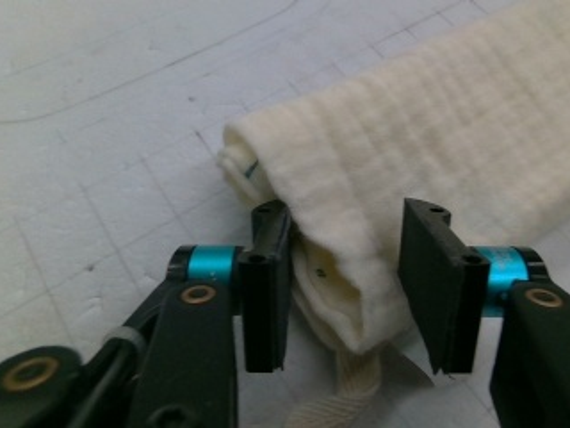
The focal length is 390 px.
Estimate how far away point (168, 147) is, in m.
0.13
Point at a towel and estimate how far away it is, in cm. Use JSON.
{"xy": [503, 122], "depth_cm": 13.0}
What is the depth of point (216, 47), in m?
0.15
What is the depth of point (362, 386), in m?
0.10
